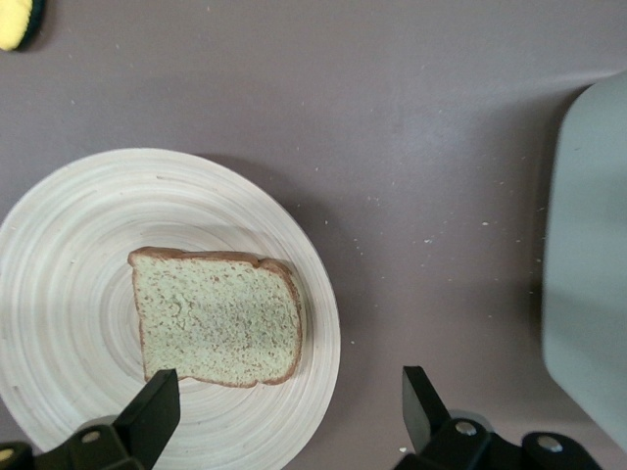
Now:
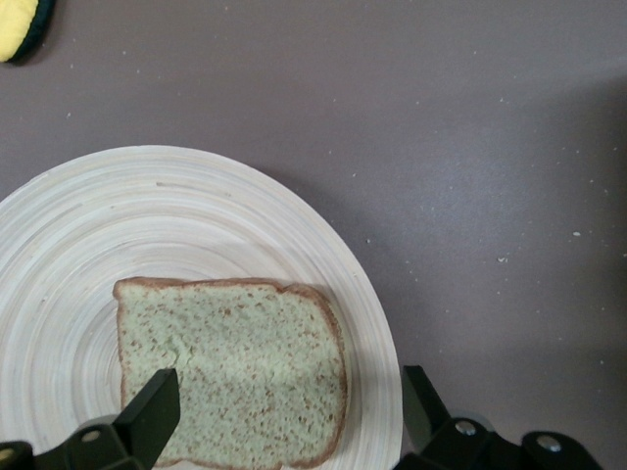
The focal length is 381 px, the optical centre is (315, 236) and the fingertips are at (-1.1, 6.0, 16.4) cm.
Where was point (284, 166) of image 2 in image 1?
[260, 159]
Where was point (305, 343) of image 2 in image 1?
[273, 304]
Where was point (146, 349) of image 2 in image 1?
[156, 302]
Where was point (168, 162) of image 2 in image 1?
[165, 161]
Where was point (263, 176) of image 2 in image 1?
[242, 179]
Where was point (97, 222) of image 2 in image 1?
[110, 204]
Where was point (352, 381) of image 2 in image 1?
[306, 328]
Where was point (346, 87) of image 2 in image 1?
[312, 92]
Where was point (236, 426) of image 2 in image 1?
[225, 356]
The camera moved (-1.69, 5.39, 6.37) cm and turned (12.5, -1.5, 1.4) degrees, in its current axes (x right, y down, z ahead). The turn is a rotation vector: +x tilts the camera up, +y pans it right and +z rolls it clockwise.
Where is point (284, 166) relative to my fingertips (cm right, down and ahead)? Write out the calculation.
In image 1: (260, 159)
Lens distortion: small
Without the rotation = (260, 159) rotated by (-12.5, 1.5, -1.4) degrees = (270, 244)
Shift in y = 244 - 166 = 78 px
Pixels from centre = 244 - 236 = 8 px
Depth = (focal length * move down - pixels from centre * move ahead) / shift = (381 * 5.39 - 8 * 6.37) / 78 = (2053.59 - 50.96) / 78 = 2002.63 / 78 = 25.7 cm
Right of the camera = (x - centre x) * depth / focal length = (284 - 315) * 25.7 / 381 = -2.1 cm
Down from the camera = (y - centre y) * depth / focal length = (166 - 236) * 25.7 / 381 = -4.7 cm
From the fingertips = (right, down, depth) - fingertips = (-2.1, -4.7, 25.7) - (-1.1, 6.0, 16.4) = (-1.0, -10.7, 9.3) cm
Between the fingers? no
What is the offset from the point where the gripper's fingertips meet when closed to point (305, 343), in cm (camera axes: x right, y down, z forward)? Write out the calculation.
In image 1: (273, 304)
Lens distortion: small
Without the rotation = (273, 304) rotated by (-12.5, 1.5, -1.4) degrees = (283, 395)
Shift in y = 395 - 343 = 52 px
Pixels from centre = 395 - 236 = 159 px
Depth = (focal length * move down - pixels from centre * move ahead) / shift = (381 * 5.39 - 159 * 6.37) / 52 = (2053.59 - 1012.83) / 52 = 1040.76 / 52 = 20.0 cm
Right of the camera = (x - centre x) * depth / focal length = (305 - 315) * 20.0 / 381 = -0.5 cm
Down from the camera = (y - centre y) * depth / focal length = (343 - 236) * 20.0 / 381 = 5.6 cm
From the fingertips = (right, down, depth) - fingertips = (-0.5, 5.6, 20.0) - (-1.1, 6.0, 16.4) = (0.6, -0.4, 3.6) cm
Between the fingers? no
